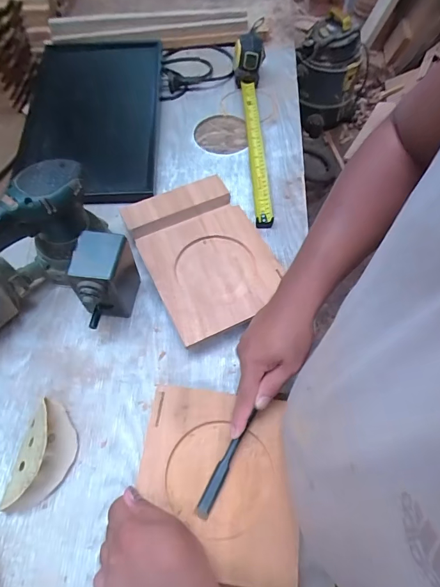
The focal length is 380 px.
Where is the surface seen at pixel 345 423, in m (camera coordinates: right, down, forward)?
(0.084, 0.087, 0.253)

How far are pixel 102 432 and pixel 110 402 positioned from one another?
0.036 m

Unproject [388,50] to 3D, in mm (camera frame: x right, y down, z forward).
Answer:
(1002, -1444, 2244)

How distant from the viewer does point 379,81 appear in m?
2.152

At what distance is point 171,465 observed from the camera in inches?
16.20

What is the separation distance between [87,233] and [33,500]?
0.310 m

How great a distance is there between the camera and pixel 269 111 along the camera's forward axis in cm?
75.2

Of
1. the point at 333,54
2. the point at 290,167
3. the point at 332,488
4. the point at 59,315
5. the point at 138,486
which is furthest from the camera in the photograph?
the point at 333,54

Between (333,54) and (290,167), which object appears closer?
(290,167)

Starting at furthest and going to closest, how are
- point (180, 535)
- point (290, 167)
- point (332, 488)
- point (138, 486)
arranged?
point (290, 167), point (138, 486), point (180, 535), point (332, 488)

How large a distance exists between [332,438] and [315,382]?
5.1cm

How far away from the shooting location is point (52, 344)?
1.655 ft

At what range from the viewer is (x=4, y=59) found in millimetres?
693

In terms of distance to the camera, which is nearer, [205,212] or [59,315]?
[59,315]

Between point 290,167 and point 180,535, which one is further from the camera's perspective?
point 290,167

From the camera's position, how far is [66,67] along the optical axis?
75.7cm

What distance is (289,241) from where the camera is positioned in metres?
0.594

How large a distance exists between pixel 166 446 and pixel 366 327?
273mm

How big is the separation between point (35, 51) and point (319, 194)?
130.2cm

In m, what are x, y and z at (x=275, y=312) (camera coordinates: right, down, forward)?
(0.059, 0.020, 0.403)

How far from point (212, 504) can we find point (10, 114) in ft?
2.581

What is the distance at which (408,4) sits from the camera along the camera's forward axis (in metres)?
2.033

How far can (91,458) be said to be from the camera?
1.442 feet
